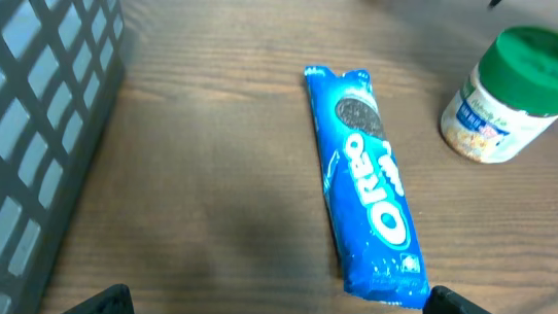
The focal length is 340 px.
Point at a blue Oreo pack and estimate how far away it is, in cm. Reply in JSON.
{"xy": [384, 273], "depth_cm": 19.4}
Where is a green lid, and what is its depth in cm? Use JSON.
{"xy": [537, 70], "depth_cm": 21.2}
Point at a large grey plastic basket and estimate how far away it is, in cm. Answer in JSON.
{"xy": [34, 66], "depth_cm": 14.9}
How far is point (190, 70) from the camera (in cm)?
30.6
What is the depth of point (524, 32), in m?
0.230
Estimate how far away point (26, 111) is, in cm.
14.8
